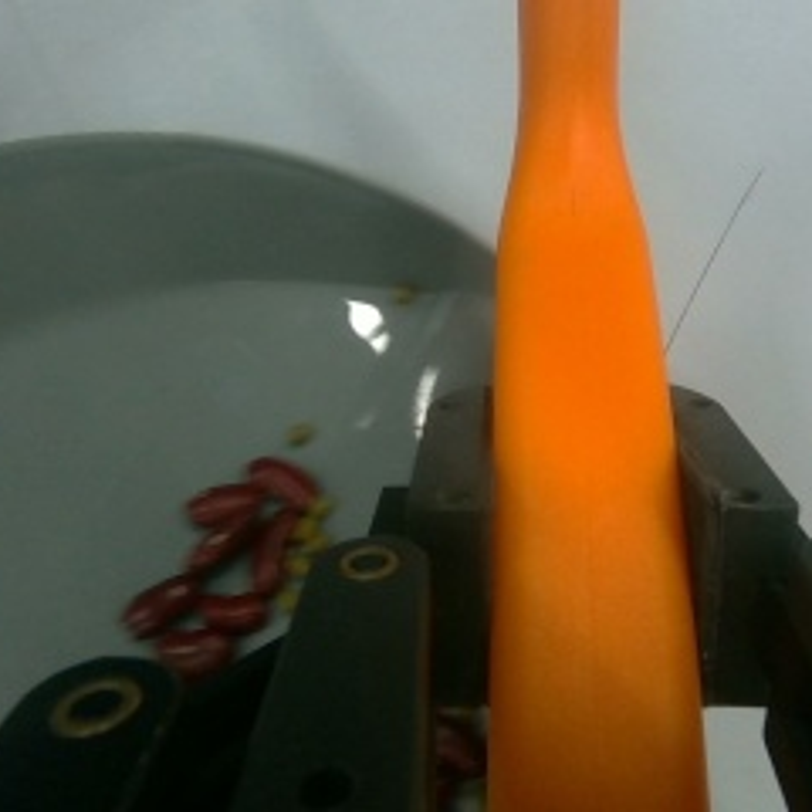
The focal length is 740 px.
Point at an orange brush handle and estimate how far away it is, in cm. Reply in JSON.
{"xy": [597, 722], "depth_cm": 7.1}
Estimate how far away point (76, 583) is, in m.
0.150
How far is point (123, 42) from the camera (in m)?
0.219
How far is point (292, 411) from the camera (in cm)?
16.6
